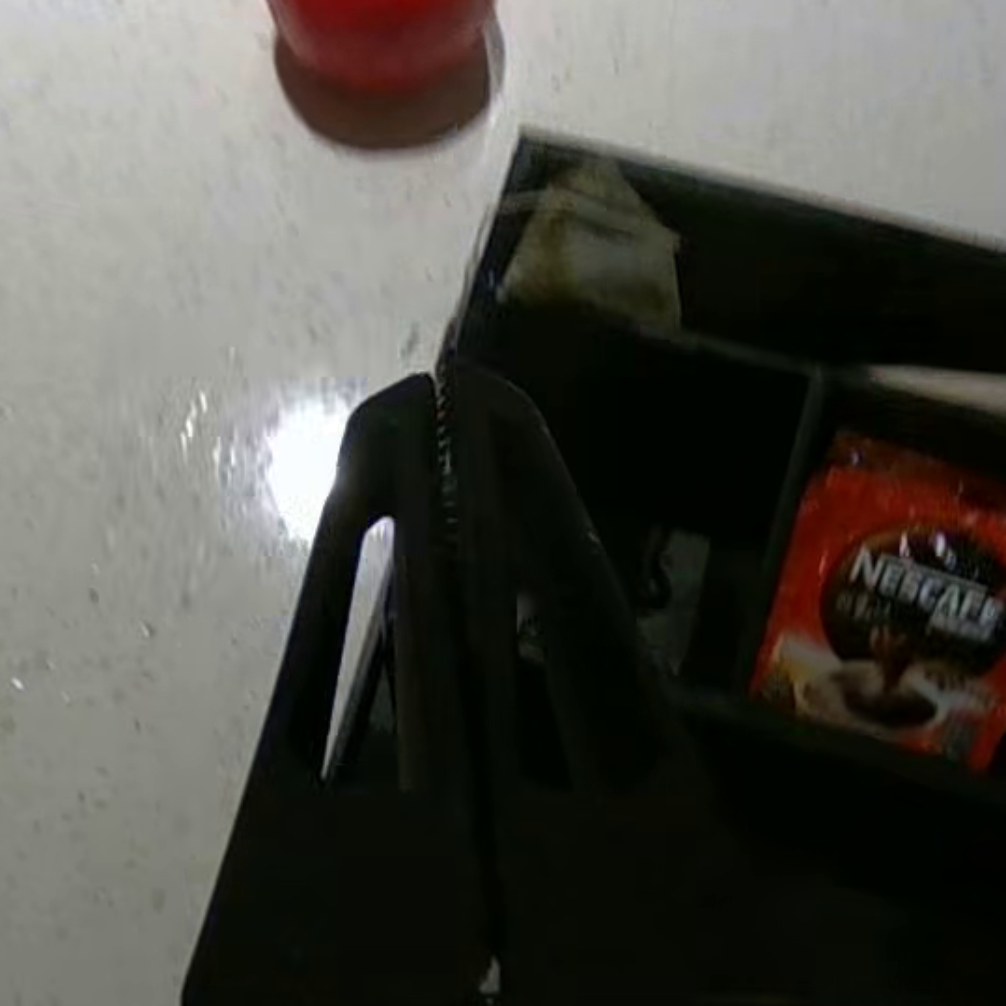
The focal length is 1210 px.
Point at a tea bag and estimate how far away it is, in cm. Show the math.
Pixel: (590, 254)
Edge pixels: (525, 224), (675, 256)
Size in pixels = √((675 - 525)² + (256 - 224)²) = 153 px
True size ≈ 3.6 cm
Depth = focal length · true size / size in pixels = 1210 · 3.6 / 153 = 28.5 cm
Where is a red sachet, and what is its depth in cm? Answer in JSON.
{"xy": [915, 601], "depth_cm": 29.4}
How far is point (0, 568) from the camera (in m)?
0.335
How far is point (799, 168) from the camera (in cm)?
38.2
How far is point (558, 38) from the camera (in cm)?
39.4
